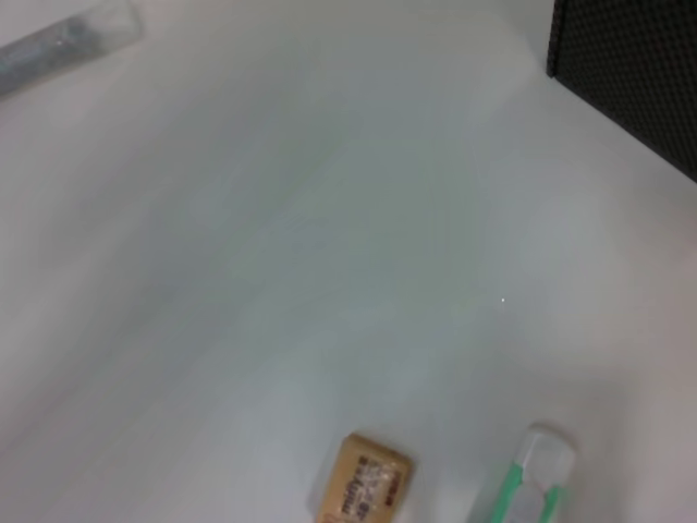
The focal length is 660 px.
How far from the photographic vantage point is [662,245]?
0.20m

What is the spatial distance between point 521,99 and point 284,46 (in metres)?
0.09

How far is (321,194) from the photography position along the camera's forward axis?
0.23 m

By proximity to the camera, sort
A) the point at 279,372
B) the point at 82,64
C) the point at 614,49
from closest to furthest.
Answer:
the point at 614,49 → the point at 279,372 → the point at 82,64

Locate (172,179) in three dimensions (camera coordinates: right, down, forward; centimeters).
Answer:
(-6.6, -3.1, 24.0)

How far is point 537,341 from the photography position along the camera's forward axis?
0.20 meters

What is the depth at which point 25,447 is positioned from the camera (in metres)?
0.24

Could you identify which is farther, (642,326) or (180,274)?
(180,274)

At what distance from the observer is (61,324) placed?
9.52 inches

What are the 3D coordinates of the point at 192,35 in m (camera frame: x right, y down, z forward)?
(-0.061, -0.084, 0.246)

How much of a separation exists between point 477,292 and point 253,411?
0.08 meters

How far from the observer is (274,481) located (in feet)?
0.71

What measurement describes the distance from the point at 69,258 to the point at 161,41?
88mm

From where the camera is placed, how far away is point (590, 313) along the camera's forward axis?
203mm

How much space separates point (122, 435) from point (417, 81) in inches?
6.25

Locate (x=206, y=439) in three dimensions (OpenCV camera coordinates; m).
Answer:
(-0.051, 0.060, 0.224)

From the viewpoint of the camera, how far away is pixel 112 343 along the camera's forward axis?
0.775 ft

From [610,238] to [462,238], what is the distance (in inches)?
1.76

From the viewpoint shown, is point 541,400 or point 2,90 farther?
point 2,90

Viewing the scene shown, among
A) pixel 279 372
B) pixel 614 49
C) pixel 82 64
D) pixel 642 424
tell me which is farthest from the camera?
pixel 82 64

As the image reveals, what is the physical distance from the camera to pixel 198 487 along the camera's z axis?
0.22 meters

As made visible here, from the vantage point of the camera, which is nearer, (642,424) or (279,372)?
(642,424)

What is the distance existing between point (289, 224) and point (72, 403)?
10.0cm
